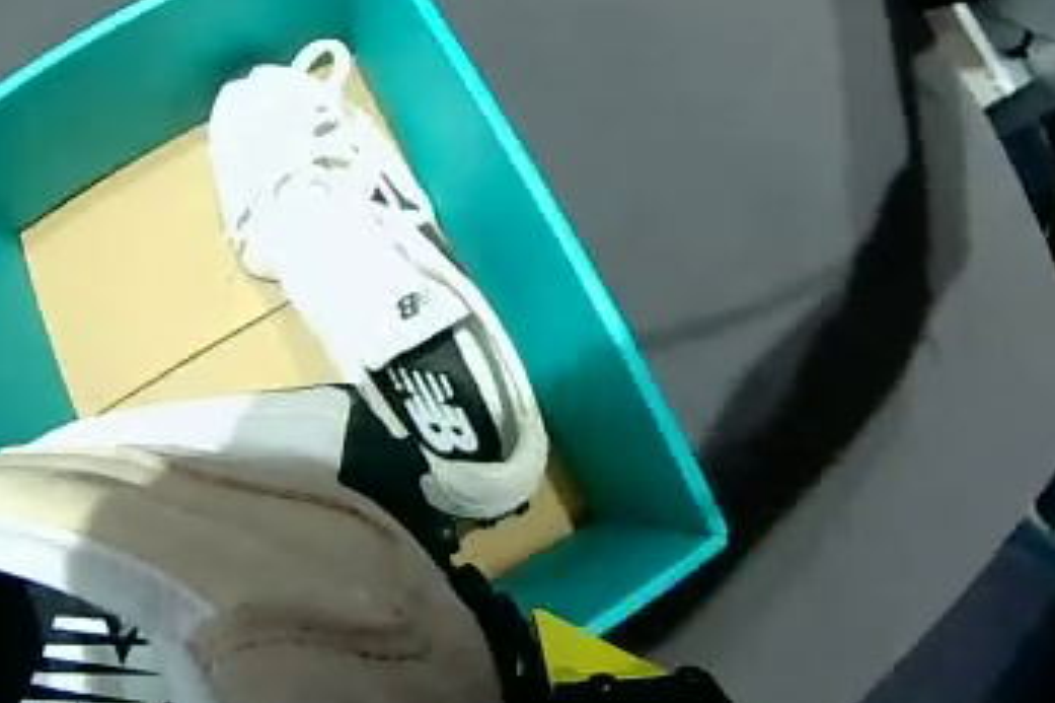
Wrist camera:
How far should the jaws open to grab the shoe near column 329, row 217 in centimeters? 7.3
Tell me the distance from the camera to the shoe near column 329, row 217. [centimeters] 29.5
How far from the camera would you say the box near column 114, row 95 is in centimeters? 29.1
